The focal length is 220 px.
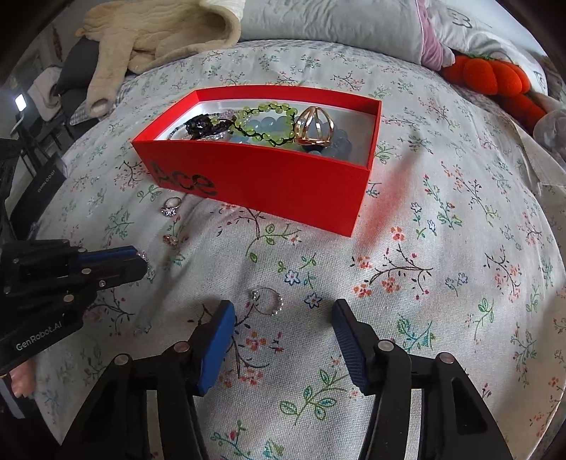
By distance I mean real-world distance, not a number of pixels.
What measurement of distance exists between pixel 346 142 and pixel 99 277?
176mm

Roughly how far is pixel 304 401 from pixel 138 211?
0.648ft

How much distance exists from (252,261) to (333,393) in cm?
8.9

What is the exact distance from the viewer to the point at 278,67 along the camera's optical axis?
11.64 inches

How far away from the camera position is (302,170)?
4.04 inches

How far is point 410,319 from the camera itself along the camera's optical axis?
10.9cm

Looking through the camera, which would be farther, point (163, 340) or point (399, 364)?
point (163, 340)

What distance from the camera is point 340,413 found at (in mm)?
86

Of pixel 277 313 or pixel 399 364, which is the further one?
pixel 277 313

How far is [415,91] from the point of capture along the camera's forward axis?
0.821 feet

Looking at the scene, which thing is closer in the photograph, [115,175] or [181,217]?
[181,217]

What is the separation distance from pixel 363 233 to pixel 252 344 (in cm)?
9.7

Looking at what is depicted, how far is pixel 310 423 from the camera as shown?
0.08 metres

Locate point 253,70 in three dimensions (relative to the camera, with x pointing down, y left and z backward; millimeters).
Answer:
(-343, 59, -313)

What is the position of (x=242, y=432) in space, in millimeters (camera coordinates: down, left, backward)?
(92, 21, -80)

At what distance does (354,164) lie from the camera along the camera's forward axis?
89 millimetres

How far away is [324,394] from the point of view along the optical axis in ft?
0.30
